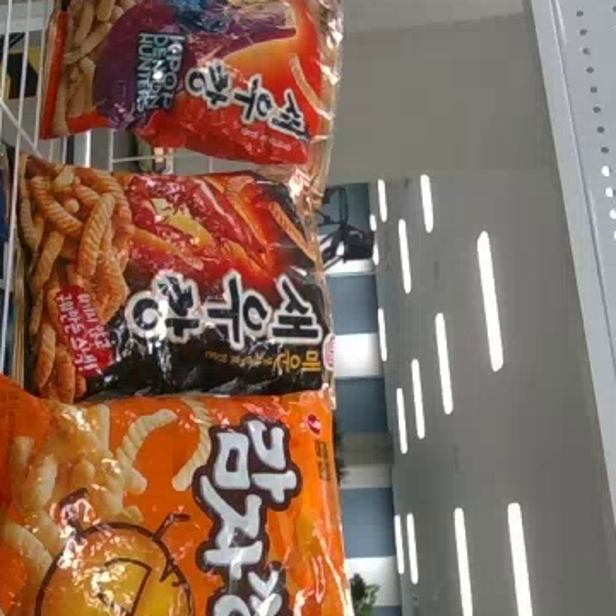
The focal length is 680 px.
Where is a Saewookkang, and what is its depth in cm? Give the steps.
Location: (201, 72)
Edges: (47, 61), (339, 73)
Apparent size = √((339 - 47)² + (73 - 61)²) = 292 px
Physical size ≈ 20.6 cm
Distance from the camera = focal length · physical size / apparent size = 680 · 20.6 / 292 = 48.0 cm
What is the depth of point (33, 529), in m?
0.30
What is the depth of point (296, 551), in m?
0.36
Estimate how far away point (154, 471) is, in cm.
33.2
